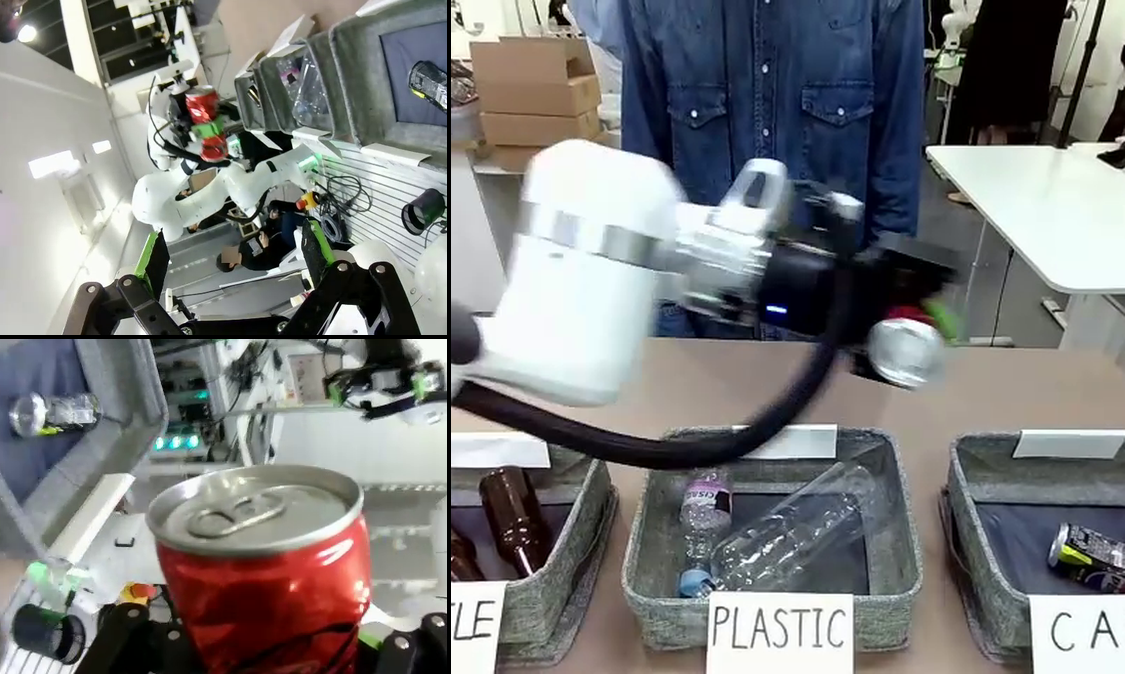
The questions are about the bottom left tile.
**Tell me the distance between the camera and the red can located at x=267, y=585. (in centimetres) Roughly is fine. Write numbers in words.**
nine centimetres

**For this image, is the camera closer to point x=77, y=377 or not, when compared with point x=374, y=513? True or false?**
true

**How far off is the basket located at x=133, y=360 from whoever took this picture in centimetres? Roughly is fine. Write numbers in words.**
fifty-one centimetres

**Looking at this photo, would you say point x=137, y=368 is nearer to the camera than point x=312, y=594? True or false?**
false

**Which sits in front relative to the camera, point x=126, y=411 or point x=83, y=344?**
point x=83, y=344

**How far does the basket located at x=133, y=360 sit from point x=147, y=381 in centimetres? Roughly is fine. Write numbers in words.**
four centimetres

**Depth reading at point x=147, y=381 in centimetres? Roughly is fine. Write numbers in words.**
fifty-three centimetres

